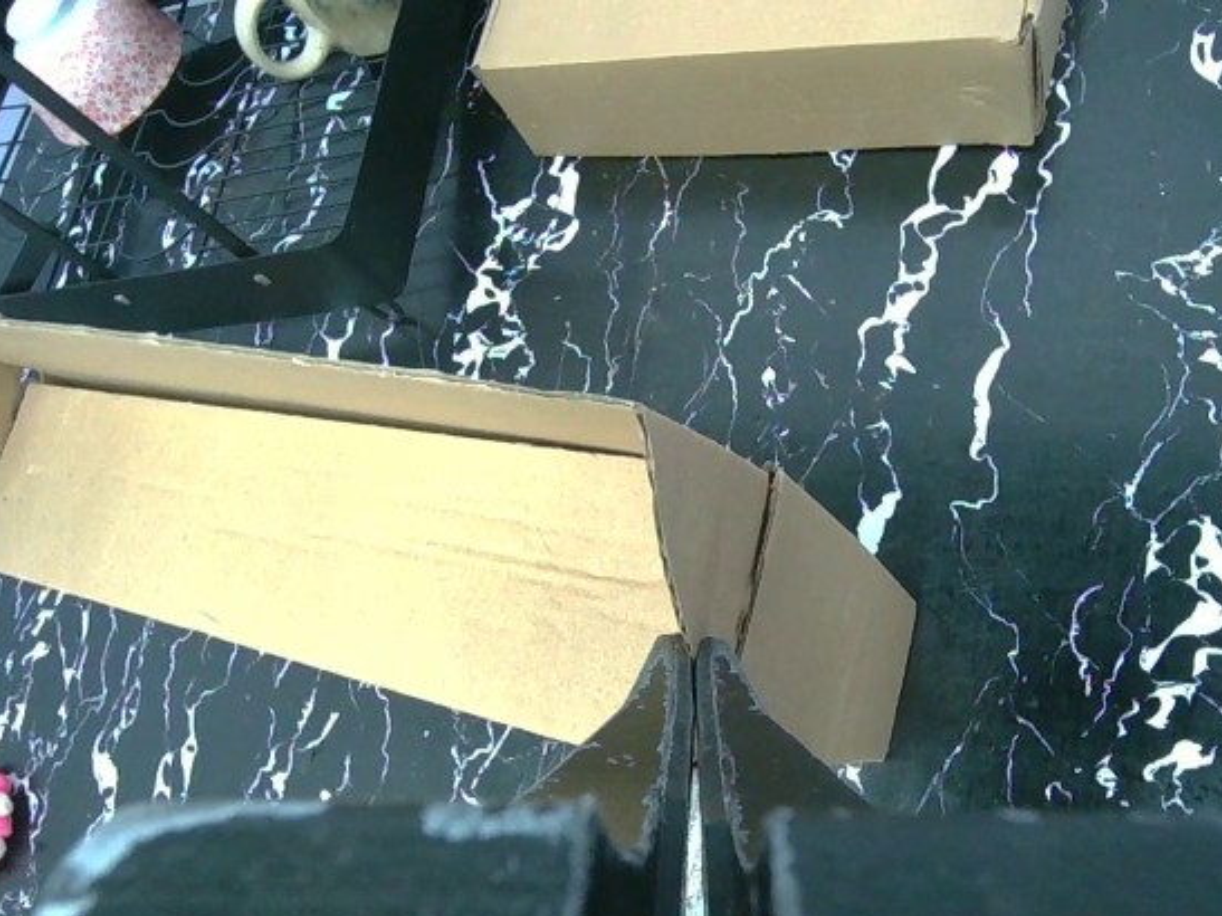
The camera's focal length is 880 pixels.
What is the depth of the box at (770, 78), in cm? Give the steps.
Real span ≈ 26.0 cm
Edge pixels: (481, 78), (1048, 78)
Span in pixels = 1048 − 481 = 567 px
Distance from the camera = focal length × real span / span in pixels = 880 × 26.0 / 567 = 40.4 cm
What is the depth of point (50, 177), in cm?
65.1
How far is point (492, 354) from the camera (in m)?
0.449
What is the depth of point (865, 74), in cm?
35.5
